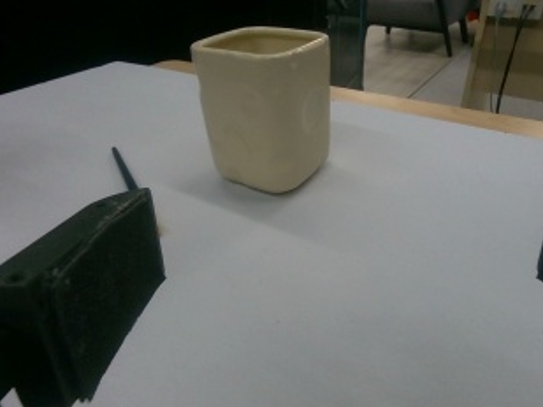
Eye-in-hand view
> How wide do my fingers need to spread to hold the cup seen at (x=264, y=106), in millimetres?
96 mm.
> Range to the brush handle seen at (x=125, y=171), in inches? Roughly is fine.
13 in.
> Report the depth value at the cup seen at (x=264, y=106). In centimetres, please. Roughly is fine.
26 cm.
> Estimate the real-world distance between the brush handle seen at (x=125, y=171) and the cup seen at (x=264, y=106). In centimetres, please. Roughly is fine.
16 cm.
